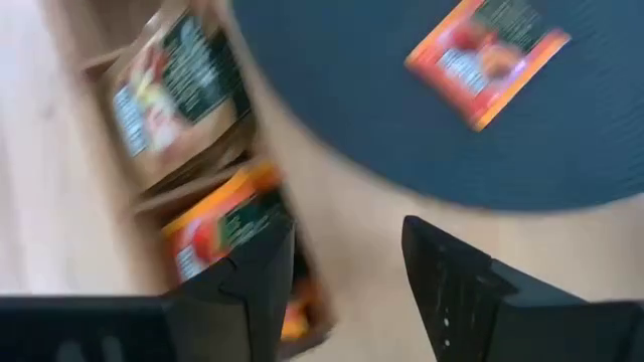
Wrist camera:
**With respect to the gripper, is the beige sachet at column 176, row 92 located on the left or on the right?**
Left.

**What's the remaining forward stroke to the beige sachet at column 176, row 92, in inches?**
2.0 inches.

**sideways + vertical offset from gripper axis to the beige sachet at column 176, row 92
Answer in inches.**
2.9 inches to the left, 1.7 inches up.

